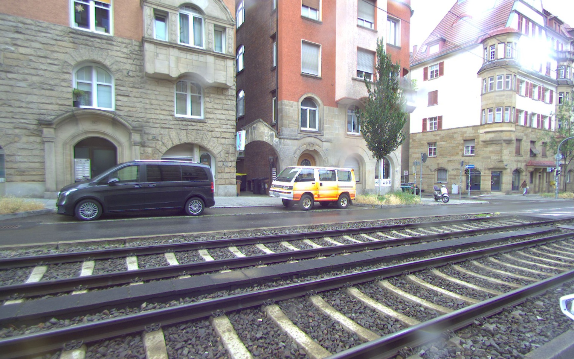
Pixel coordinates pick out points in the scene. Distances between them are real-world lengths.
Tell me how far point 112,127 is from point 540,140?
47.0 meters

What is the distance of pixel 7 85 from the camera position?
451 inches

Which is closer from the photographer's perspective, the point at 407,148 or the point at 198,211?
the point at 198,211

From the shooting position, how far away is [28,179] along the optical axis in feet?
39.0

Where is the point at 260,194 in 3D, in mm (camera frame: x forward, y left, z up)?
(16941, 1661, -738)

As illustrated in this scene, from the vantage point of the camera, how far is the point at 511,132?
108ft

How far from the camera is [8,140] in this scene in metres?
11.5

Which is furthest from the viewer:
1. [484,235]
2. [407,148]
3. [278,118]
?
[407,148]

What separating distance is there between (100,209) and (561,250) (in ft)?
42.0

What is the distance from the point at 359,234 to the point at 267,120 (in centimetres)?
1276

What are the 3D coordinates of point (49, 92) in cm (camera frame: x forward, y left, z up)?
(1211, 985, 352)

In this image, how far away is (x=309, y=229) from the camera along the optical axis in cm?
833

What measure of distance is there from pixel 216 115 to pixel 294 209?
6.77m

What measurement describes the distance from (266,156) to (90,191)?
1163 centimetres

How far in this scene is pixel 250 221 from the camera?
30.8ft

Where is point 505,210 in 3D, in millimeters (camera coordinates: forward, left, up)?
(13755, -10132, -1293)

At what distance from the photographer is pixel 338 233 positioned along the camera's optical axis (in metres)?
8.22

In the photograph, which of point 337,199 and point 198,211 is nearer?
point 198,211

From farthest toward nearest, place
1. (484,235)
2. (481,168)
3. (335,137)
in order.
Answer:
(481,168), (335,137), (484,235)

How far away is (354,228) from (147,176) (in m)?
6.91

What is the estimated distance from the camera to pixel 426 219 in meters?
10.9

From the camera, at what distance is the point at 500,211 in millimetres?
13913

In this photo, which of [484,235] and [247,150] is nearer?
[484,235]
